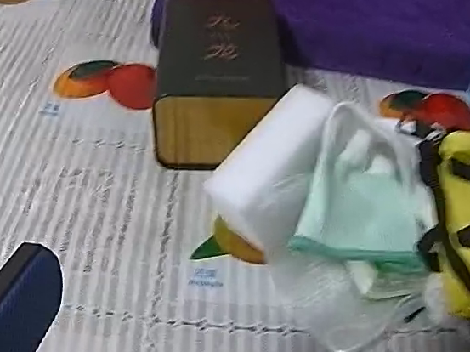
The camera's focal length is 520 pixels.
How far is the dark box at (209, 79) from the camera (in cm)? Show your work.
Actual size ≈ 7.7 cm
Endpoints: (156, 77), (287, 82)
Size in pixels = √((287 − 156)² + (82 − 77)²) = 131 px
Depth = focal length × actual size ÷ size in pixels = 520 × 7.7 ÷ 131 = 30.6 cm
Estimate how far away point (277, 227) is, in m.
0.253
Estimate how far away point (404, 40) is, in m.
0.407
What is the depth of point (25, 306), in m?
0.088
